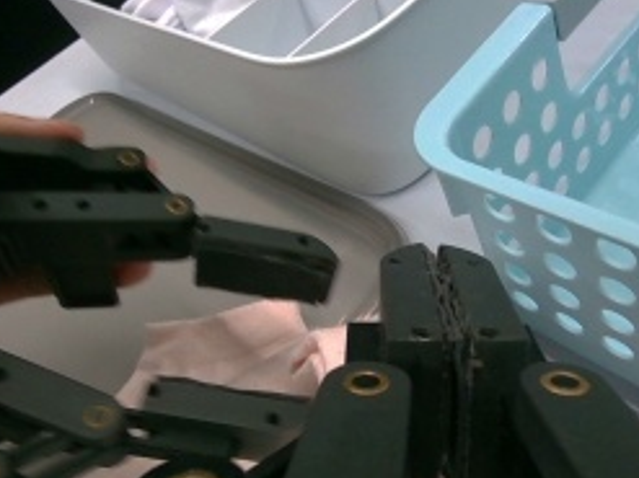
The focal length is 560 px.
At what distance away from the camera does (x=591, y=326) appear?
0.15m

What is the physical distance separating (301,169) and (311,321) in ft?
0.28

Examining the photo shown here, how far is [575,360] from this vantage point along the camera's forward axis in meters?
0.17

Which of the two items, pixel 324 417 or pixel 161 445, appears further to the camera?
pixel 161 445

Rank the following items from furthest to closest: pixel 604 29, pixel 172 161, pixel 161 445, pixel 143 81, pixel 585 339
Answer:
1. pixel 143 81
2. pixel 172 161
3. pixel 604 29
4. pixel 585 339
5. pixel 161 445

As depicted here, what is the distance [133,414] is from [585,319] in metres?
0.12

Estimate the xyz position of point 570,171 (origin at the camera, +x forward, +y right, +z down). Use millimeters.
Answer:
(188, 87, -23)

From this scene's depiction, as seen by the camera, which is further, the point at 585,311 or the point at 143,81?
the point at 143,81

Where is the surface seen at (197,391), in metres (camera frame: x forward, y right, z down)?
(0.127, -0.026, 0.034)

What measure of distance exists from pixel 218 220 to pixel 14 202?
0.168 ft

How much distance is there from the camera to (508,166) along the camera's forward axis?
0.530 ft

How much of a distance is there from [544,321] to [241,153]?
0.19 m

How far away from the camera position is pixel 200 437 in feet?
0.42

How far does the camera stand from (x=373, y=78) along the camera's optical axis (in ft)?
0.65

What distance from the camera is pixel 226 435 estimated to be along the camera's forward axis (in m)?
0.13

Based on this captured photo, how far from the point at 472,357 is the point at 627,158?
174 mm

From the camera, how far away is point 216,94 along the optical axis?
0.898 feet

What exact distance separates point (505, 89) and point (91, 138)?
0.994ft

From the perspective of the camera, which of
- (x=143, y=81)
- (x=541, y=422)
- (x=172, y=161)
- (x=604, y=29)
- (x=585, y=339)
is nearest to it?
(x=541, y=422)

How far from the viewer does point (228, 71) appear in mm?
233

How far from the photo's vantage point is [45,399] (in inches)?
4.77

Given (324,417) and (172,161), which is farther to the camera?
(172,161)

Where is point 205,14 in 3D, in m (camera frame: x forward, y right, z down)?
(0.294, -0.056, -0.113)
